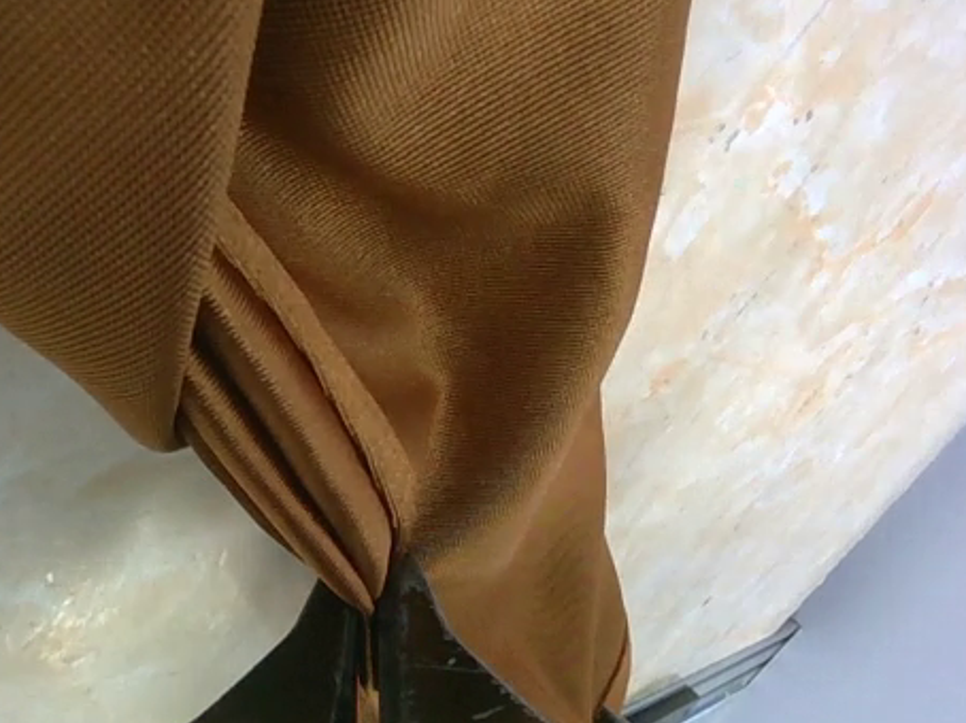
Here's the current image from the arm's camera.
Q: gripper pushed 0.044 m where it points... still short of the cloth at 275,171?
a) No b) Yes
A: a)
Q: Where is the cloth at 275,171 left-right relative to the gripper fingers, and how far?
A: Left by 1.2 cm
